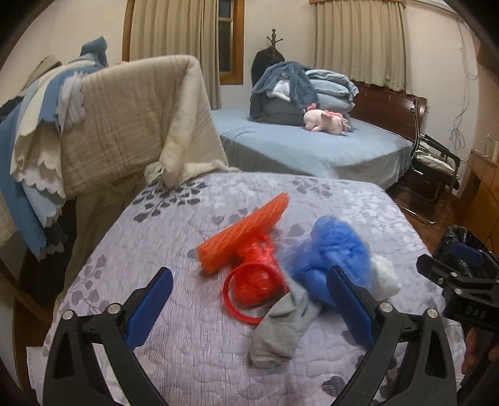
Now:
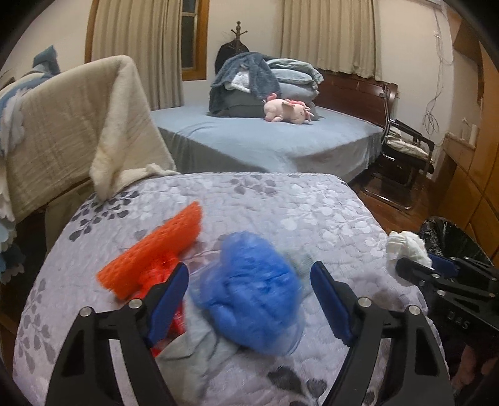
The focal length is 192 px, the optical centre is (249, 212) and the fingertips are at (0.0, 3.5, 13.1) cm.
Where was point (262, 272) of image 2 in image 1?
[347, 243]
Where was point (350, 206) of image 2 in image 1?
[390, 210]
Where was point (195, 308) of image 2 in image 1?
[291, 275]
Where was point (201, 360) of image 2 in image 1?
[297, 318]
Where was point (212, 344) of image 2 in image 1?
[305, 304]
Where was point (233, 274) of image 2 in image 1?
[328, 244]
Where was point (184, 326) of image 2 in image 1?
[288, 287]
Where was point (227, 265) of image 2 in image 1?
[318, 240]
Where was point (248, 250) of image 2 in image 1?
[337, 227]
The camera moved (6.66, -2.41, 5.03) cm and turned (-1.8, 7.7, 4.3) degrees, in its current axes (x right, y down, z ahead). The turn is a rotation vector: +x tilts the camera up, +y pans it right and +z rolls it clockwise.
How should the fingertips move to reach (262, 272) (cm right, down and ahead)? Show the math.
Same point in image 1: (347, 243)
Lens distortion: too large to triangulate
Depth by eye: about 13.1 cm
Right of the camera = (x - centre x) * depth / focal length = (262 - 249) * 13.1 / 192 = 0.9 cm
Down from the camera = (y - centre y) * depth / focal length = (272 - 212) * 13.1 / 192 = 4.1 cm
From the fingertips = (right, down, depth) - fingertips = (0.9, 4.1, 13.1) - (0.0, 3.5, 13.1) = (0.9, 0.6, 0.0) cm
Between the fingers? yes
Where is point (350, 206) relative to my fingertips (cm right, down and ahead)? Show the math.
Same point in image 1: (390, 210)
Lens distortion: too large to triangulate
Depth by eye: about 30.8 cm
Right of the camera: about 18.1 cm
Down from the camera: about -1.2 cm
From the fingertips = (right, down, depth) - fingertips = (18.1, -1.2, 30.8) - (0.0, 3.5, 13.1) = (18.1, -4.7, 17.7) cm
Between the fingers? no
